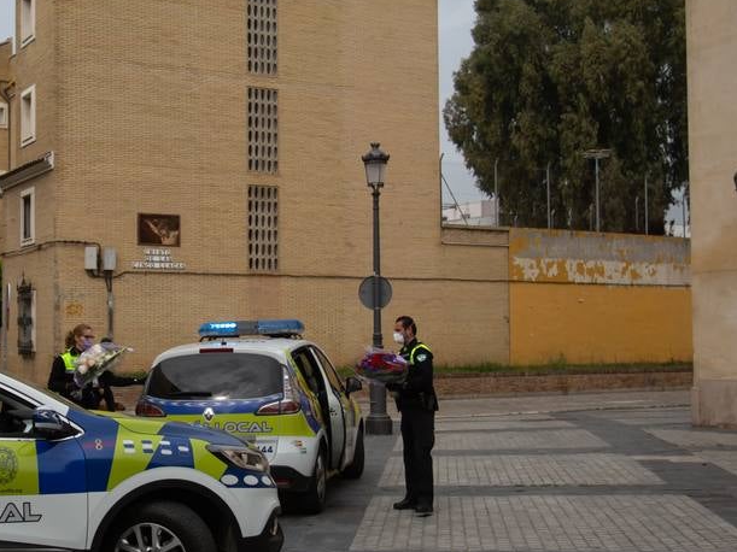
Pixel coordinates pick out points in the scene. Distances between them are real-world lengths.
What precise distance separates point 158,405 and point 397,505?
102 inches

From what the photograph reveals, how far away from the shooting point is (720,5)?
20638mm

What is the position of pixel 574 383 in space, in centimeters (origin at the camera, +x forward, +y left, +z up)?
(3317, -555, -296)

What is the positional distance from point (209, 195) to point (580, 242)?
481 inches

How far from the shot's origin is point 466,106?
47975 millimetres

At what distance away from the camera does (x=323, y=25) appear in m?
32.0

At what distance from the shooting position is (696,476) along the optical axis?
45.8 feet

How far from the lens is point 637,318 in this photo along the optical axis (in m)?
37.4

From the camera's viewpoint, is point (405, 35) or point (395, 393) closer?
point (395, 393)

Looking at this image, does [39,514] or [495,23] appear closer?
[39,514]

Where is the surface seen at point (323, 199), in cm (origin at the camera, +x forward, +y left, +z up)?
(3181, 122, 206)

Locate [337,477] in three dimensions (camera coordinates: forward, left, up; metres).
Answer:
(13.82, 0.37, -2.37)

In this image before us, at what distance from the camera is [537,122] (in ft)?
154

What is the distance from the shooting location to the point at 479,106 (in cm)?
4766

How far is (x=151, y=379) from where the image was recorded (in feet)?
36.3

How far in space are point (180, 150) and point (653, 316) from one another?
16.4 meters

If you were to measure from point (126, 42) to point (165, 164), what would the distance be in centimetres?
316

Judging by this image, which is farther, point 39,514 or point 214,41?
point 214,41

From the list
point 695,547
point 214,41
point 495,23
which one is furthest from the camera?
point 495,23

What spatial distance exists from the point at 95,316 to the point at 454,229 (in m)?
10.9

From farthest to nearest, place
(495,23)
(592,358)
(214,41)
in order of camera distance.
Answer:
1. (495,23)
2. (592,358)
3. (214,41)

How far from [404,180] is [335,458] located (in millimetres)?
20945

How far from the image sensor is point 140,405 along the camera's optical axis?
1089 centimetres
